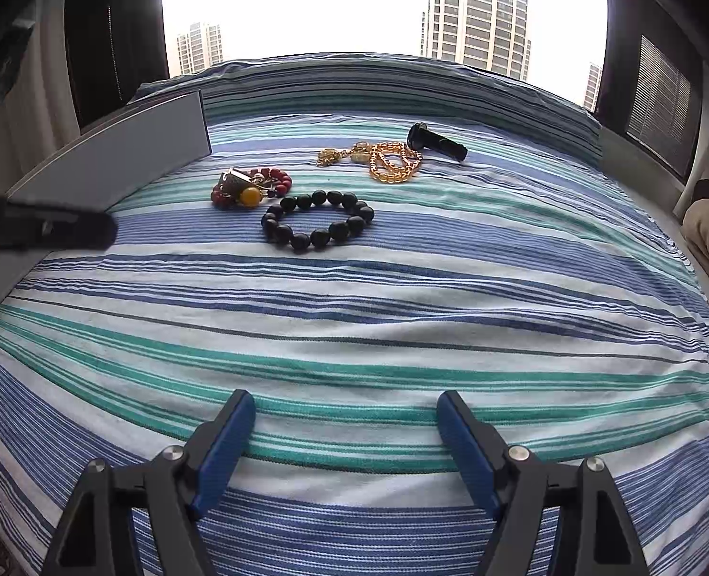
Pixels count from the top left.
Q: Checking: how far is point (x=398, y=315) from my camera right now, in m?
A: About 0.147m from the camera.
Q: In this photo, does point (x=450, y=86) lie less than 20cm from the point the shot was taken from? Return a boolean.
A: false
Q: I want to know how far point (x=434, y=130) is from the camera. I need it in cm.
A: Somewhere near 42.1cm.
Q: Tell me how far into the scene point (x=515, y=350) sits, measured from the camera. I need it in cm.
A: About 13.1cm from the camera.
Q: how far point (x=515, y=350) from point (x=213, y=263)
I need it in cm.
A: Straight line: 18.6cm.
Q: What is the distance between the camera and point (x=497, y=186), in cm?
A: Roughly 27.3cm.
